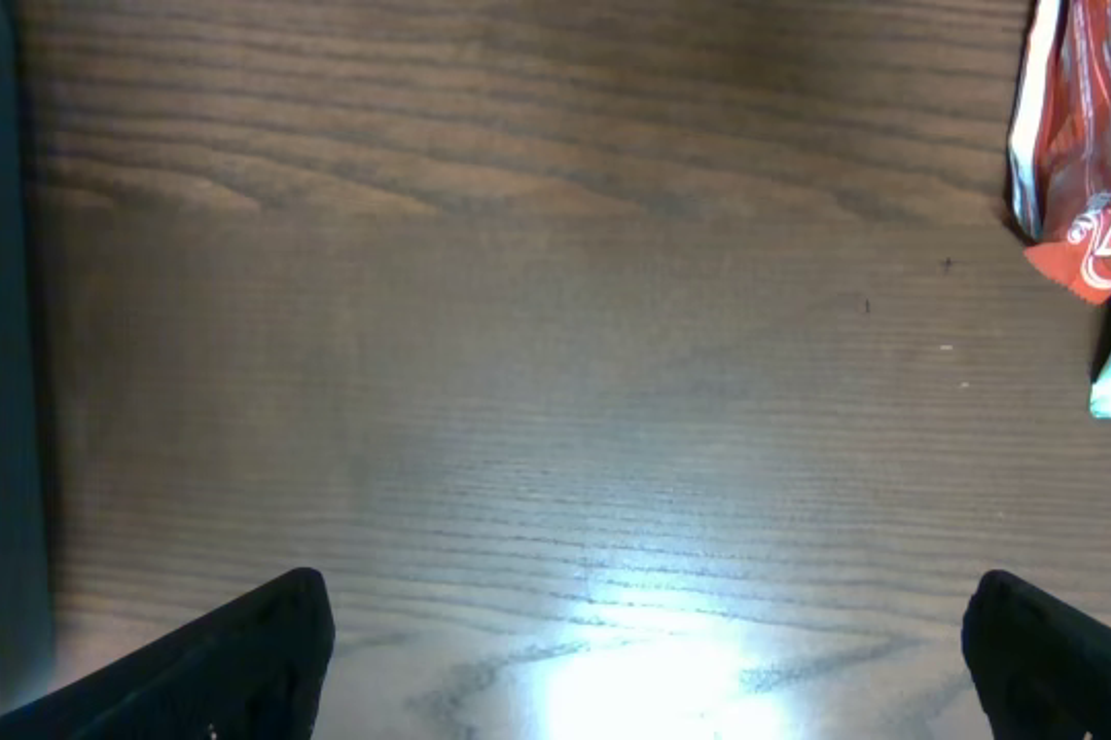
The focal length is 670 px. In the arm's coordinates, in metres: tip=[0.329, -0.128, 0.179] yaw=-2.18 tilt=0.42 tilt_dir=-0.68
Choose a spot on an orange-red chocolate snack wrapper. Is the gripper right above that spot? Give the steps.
Orange-red chocolate snack wrapper: pixel (1089, 54)
Going straight down, the gripper lands at: (628, 436)
Offset right in the picture ≈ 0.186 m
Offset up in the picture ≈ 0.159 m
Picture right, in the arm's axes = (cos(yaw), sin(yaw)) = (cos(-2.18), sin(-2.18)) = (-0.572, -0.820)
Picture up, in the arm's axes = (-sin(yaw), cos(yaw)) = (0.820, -0.572)
Move = offset right × picture right + offset up × picture up = 0.186 × (-0.572, -0.820) + 0.159 × (0.820, -0.572) = (0.024, -0.243) m
Goal = tip + move = (0.329, -0.128) + (0.024, -0.243) = (0.353, -0.371) m
Distance to move = √(0.024² + (-0.243)²) = 0.244 m
Lined up (within 0.02 m)? 0.244 ≥ 0.02, so no
